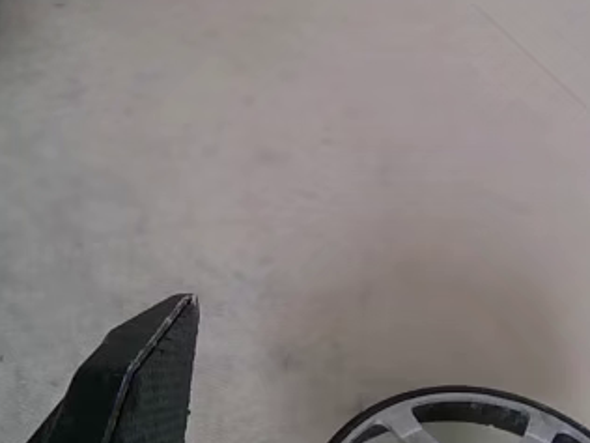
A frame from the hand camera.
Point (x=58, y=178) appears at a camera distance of 21.7 centimeters.
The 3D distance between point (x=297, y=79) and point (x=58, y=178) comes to 8.3 centimeters.
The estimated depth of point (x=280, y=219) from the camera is 21.8 centimeters.
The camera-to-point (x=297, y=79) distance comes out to 24.6 centimeters.
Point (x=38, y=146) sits 22.2 centimeters from the camera.
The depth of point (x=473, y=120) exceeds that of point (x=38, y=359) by 5.4 centimeters.
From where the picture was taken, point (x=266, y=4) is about 26.3 centimeters away.
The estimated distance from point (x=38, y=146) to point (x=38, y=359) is 6.7 centimeters.
